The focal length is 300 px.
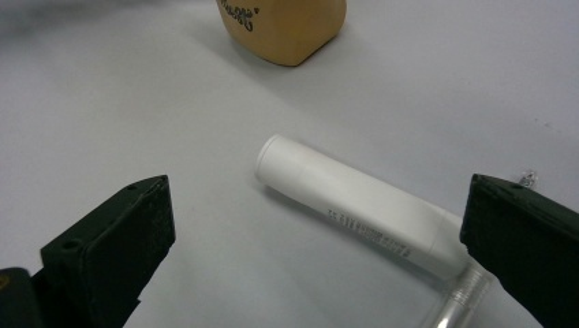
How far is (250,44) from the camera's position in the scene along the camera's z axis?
0.600ft

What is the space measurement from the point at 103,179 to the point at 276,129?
0.099 meters

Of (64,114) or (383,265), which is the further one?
(64,114)

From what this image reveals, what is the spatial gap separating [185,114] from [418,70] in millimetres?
141

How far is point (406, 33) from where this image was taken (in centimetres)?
19.1

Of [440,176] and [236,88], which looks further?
[236,88]

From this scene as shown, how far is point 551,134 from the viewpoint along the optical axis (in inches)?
5.50

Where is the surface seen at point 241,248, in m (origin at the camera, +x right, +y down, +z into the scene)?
(-0.021, 0.037, 0.131)

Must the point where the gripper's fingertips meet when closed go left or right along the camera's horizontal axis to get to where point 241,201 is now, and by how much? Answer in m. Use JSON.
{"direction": "left", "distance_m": 0.032}

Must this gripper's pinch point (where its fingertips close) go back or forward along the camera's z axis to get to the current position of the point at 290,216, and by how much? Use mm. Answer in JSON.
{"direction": "forward", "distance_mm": 23}

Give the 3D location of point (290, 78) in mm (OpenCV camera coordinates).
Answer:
(1, -53, 183)

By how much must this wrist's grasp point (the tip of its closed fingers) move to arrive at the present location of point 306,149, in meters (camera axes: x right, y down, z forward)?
(-0.001, -0.015, 0.017)

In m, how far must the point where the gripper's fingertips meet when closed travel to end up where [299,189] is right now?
0.012

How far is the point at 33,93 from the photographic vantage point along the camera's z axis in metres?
0.212

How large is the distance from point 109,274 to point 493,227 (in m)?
0.091

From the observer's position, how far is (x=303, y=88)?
0.582 ft

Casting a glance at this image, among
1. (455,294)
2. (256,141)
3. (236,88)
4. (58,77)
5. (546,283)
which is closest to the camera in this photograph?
(546,283)

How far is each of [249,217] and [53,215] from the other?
0.106m

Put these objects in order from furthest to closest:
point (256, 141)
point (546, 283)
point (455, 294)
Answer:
point (256, 141) → point (455, 294) → point (546, 283)

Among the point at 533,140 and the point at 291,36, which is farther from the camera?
the point at 291,36

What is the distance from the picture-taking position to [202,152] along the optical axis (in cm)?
16.2

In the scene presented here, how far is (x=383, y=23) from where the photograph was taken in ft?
0.652

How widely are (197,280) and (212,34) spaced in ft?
0.571

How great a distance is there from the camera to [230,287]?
0.123 metres

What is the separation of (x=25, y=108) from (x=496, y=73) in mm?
301

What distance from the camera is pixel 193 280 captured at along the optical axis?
0.415 feet

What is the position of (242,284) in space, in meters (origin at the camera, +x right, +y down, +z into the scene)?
(-0.019, 0.050, 0.123)
